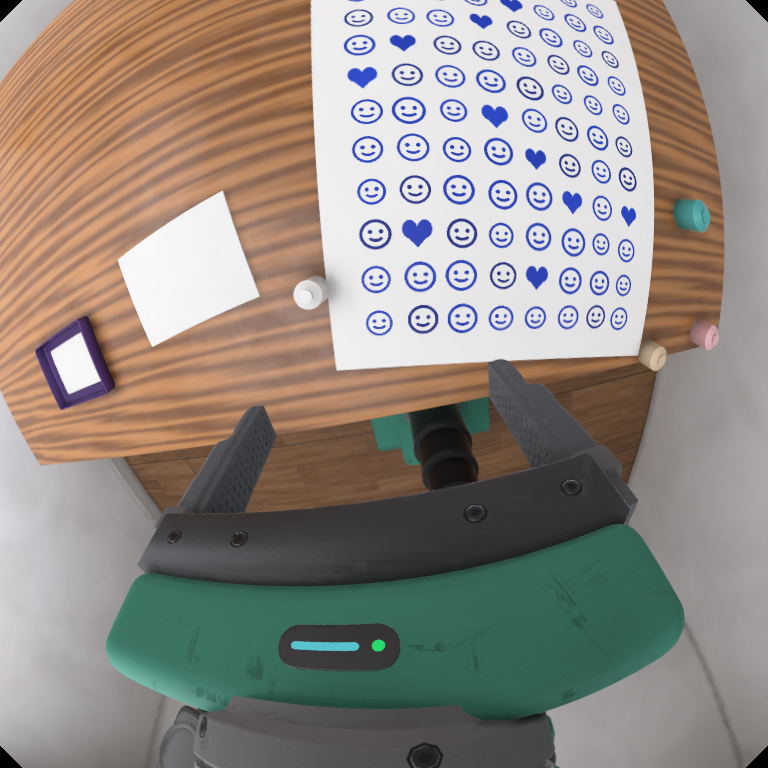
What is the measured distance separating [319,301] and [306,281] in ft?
0.09

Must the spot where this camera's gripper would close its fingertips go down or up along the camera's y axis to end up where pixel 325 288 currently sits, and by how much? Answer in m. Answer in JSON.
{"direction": "up", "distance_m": 0.125}

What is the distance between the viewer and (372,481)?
1515 millimetres

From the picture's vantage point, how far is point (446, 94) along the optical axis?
0.28m

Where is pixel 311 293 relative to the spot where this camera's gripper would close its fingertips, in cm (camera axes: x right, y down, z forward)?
(-8.0, -11.3, 19.8)

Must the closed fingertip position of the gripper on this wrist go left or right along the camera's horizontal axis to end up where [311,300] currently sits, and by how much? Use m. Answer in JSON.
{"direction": "left", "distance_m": 0.080}

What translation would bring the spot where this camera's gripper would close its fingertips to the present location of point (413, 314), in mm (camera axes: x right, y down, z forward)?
(43, -100, 258)

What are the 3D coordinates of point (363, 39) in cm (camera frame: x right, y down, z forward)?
(-2.7, -44.7, 23.6)

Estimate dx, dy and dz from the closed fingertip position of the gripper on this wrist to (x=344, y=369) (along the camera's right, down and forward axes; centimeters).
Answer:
(-5.1, -2.9, 29.2)

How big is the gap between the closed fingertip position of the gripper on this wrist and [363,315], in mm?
277

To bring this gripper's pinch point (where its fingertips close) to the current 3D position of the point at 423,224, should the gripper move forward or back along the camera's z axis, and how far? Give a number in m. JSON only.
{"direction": "forward", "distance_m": 0.207}

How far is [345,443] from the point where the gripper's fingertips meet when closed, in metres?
1.29

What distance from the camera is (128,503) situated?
1456mm

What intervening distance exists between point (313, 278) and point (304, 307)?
38 millimetres

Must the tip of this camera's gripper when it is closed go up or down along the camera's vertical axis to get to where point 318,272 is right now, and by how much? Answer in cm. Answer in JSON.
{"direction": "up", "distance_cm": 15.2}

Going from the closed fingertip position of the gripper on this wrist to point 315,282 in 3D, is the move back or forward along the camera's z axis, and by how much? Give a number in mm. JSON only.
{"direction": "forward", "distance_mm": 201}

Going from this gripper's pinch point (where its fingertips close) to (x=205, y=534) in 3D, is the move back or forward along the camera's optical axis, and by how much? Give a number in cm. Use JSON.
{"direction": "back", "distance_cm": 9.1}

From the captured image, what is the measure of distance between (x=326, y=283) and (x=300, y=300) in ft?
0.16

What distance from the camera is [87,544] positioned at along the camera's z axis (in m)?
1.04

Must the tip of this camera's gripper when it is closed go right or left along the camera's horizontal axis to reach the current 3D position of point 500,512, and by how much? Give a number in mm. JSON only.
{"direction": "right", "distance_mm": 26}
